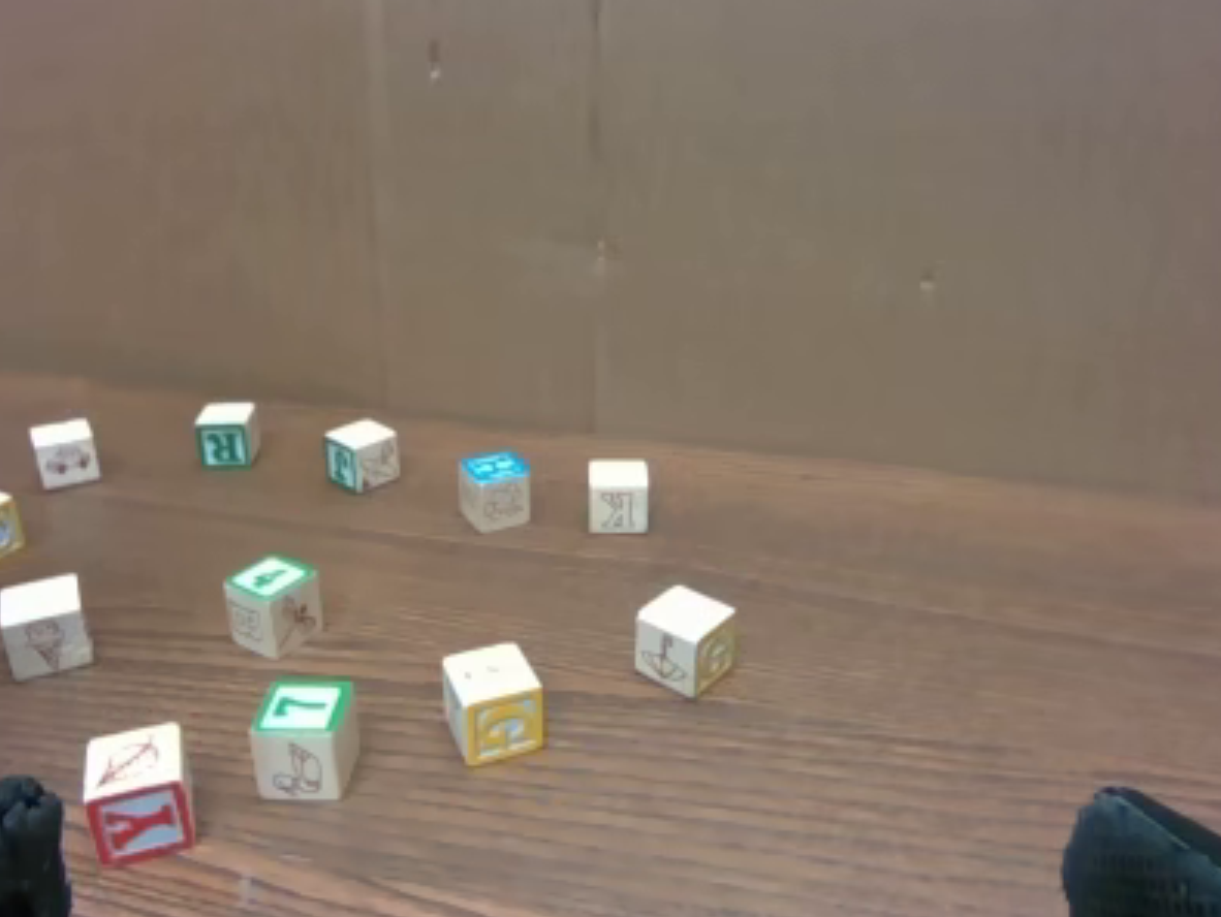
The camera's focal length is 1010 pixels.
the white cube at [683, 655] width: 4.3 centimetres
